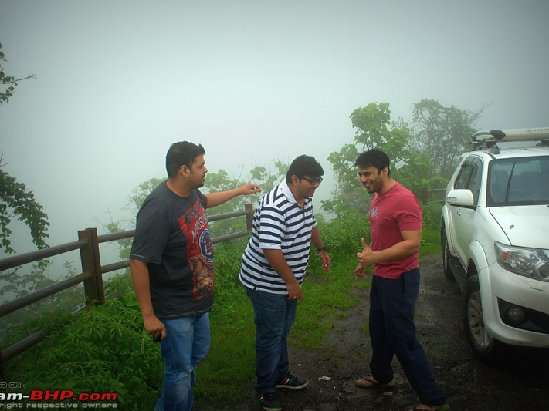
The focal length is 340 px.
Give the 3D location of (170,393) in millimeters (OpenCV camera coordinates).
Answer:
(-678, 1227, 2246)

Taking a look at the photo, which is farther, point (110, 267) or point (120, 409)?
point (110, 267)

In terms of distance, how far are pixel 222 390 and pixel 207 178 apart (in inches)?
616

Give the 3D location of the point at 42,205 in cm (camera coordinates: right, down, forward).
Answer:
(-543, 0, 815)

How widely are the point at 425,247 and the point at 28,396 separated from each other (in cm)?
815

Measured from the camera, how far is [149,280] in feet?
7.15

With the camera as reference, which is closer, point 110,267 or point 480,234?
point 480,234

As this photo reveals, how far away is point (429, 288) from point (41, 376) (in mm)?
5344

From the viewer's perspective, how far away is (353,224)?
8.90 metres

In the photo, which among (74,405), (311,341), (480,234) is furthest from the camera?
(311,341)

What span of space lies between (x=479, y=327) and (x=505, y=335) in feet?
1.83

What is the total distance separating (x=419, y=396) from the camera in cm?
259

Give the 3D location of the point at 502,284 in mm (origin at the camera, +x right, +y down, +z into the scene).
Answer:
(1911, 660, 2836)

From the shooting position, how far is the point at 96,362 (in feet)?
8.79

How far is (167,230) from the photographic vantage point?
2.16 metres

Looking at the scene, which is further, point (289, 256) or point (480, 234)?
point (480, 234)

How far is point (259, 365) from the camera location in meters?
2.84

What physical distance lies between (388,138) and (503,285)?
10.0m

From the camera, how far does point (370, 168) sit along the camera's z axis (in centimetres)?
271

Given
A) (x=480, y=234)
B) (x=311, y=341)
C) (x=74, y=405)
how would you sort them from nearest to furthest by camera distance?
(x=74, y=405), (x=480, y=234), (x=311, y=341)

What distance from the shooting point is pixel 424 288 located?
18.7ft

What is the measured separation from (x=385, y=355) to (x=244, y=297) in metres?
2.83

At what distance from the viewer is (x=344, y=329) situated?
175 inches
